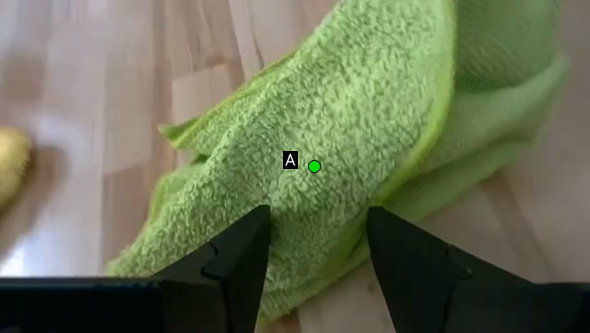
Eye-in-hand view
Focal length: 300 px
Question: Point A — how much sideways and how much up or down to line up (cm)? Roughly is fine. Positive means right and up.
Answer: (+0, +2)

